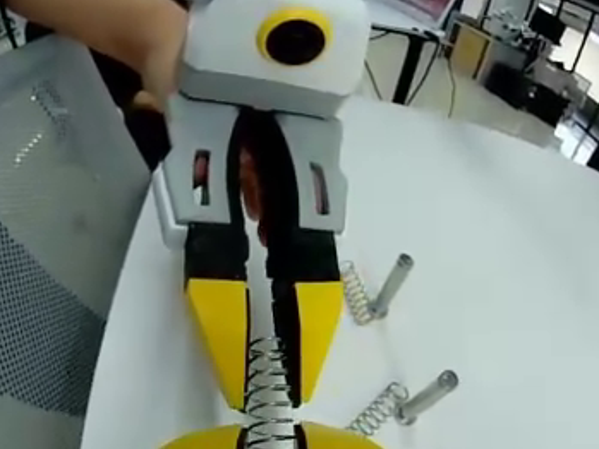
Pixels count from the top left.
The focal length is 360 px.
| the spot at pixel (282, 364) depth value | 12.8 cm |
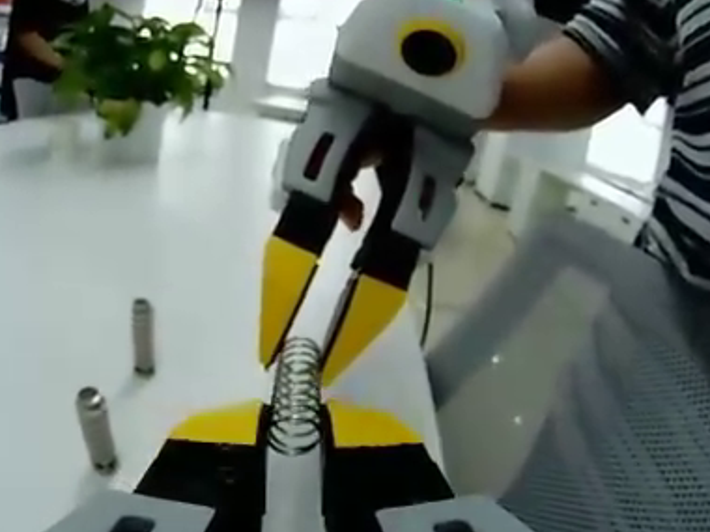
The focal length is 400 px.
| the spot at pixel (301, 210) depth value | 15.8 cm |
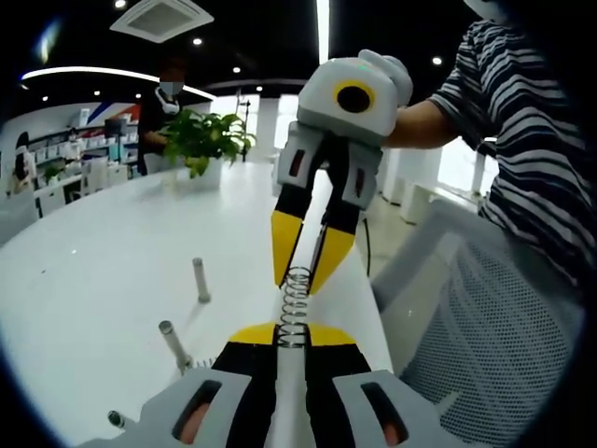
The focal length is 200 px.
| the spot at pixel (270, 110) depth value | 432.2 cm |
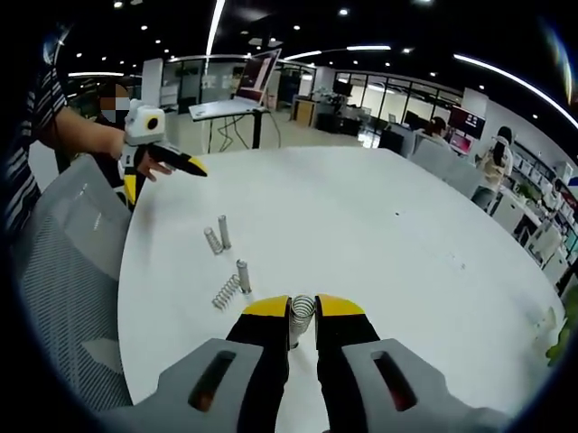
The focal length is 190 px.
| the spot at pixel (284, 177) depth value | 51.2 cm |
